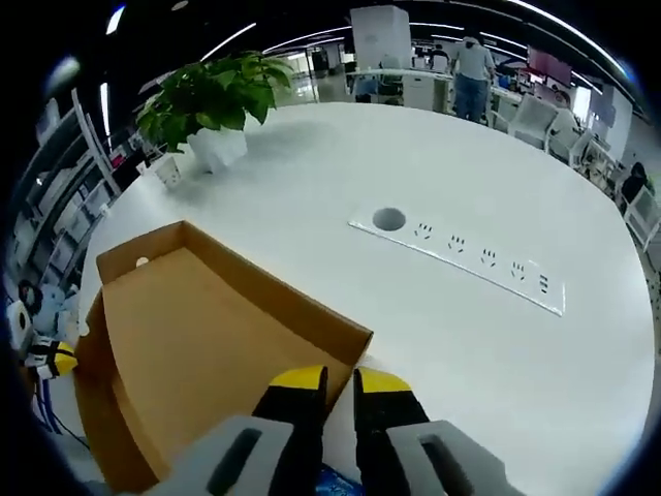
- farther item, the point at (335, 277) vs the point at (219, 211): point at (219, 211)
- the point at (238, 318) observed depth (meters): 0.190
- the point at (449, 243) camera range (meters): 0.229
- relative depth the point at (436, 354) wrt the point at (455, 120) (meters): -0.340
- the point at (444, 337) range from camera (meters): 0.170
